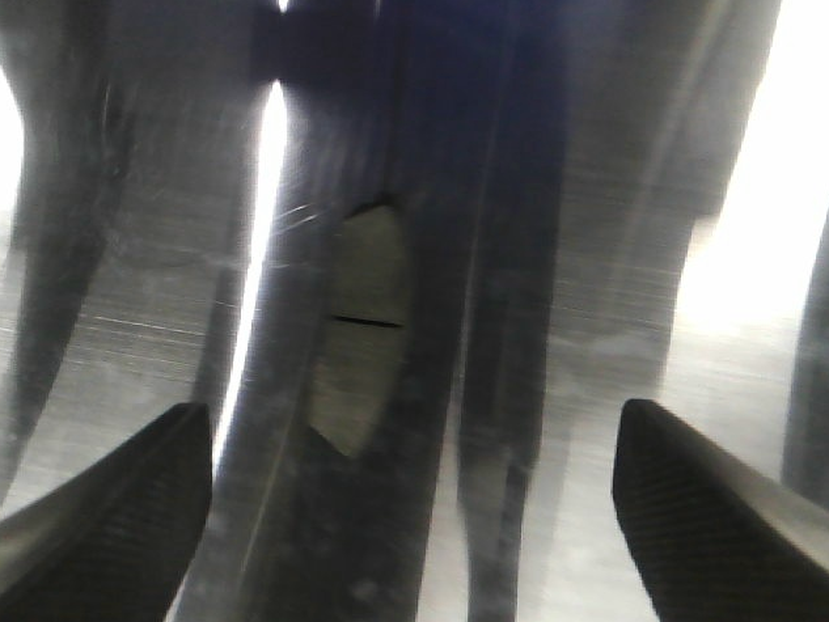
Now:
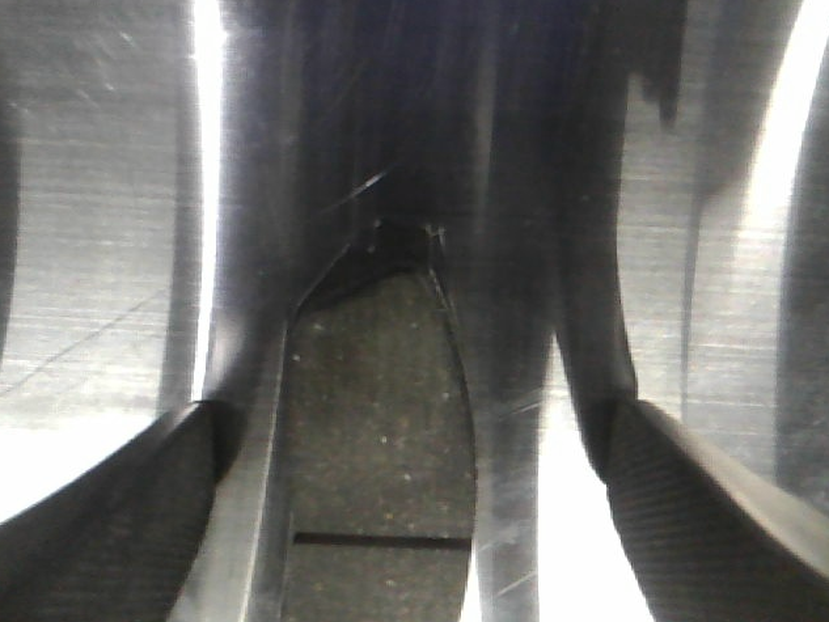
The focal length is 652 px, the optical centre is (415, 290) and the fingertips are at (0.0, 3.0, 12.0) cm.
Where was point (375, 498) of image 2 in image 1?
[366, 301]
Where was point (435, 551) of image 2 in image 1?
[389, 329]
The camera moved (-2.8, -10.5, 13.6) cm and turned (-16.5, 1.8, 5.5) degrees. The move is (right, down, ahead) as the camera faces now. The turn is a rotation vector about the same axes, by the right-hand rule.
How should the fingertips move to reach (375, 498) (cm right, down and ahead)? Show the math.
In image 1: (366, 301)
Lens distortion: small
With the camera's turn undone = (366, 301) rotated by (16.5, -1.8, -5.5) degrees = (335, 115)
Disparity in y = 115 - 498 = -383 px
Pixels from centre = 115 - 290 = -175 px
Depth = (focal length · move down - pixels from centre · move ahead) / disparity = (652 · (-10.5) - (-175) · 13.6) / (-383) = (-6846 - (-2380)) / (-383) = -4466 / (-383) = 11.7 cm
Right of the camera = (x - centre x) · depth / focal length = (375 - 415) · 11.7 / 652 = -0.7 cm
Down from the camera = (y - centre y) · depth / focal length = (498 - 290) · 11.7 / 652 = 3.7 cm
Offset = (right, down, depth) - fingertips = (-0.7, 3.7, 11.7) - (0.0, 3.0, 12.0) = (-0.7, 0.7, -0.3) cm
Between the fingers? yes
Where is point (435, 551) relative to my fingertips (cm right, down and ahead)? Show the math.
In image 1: (389, 329)
Lens distortion: small
With the camera's turn undone = (389, 329) rotated by (16.5, -1.8, -5.5) degrees = (362, 142)
Disparity in y = 142 - 551 = -409 px
Pixels from centre = 142 - 290 = -148 px
Depth = (focal length · move down - pixels from centre · move ahead) / disparity = (652 · (-10.5) - (-148) · 13.6) / (-409) = (-6846 - (-2012.8)) / (-409) = -4833.2 / (-409) = 11.8 cm
Right of the camera = (x - centre x) · depth / focal length = (435 - 415) · 11.8 / 652 = 0.4 cm
Down from the camera = (y - centre y) · depth / focal length = (551 - 290) · 11.8 / 652 = 4.7 cm
Offset = (right, down, depth) - fingertips = (0.4, 4.7, 11.8) - (0.0, 3.0, 12.0) = (0.4, 1.7, -0.2) cm
Between the fingers? maybe
